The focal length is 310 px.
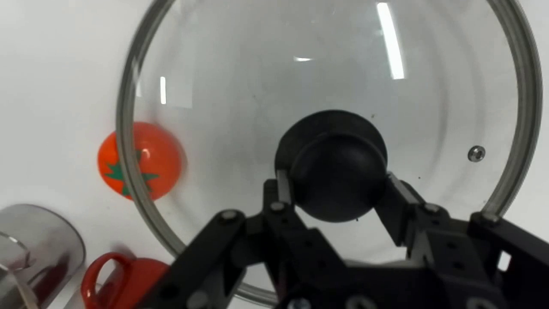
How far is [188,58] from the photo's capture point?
0.767 feet

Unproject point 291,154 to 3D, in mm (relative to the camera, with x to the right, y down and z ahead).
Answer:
(9, 0, 166)

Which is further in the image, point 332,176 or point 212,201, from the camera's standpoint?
point 212,201

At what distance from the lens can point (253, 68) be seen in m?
0.23

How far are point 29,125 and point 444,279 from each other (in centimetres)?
31.3

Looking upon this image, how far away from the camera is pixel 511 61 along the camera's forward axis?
8.87 inches

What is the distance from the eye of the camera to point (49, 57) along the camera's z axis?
23.8 centimetres

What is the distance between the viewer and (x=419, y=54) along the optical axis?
0.740ft

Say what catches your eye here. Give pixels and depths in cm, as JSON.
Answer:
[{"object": "red tomato", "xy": [158, 159], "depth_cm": 22.9}]

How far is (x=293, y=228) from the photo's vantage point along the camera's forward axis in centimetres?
11.0

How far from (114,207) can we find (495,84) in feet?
1.09

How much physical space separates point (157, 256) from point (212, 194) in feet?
0.32

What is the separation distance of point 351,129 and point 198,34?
5.32 inches

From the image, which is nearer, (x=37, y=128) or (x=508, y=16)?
(x=508, y=16)

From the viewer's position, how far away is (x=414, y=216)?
0.13m

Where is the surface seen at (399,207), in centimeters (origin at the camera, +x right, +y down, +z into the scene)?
(5.6, 2.3, 14.1)

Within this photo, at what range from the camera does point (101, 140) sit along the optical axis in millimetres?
266

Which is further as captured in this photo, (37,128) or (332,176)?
(37,128)
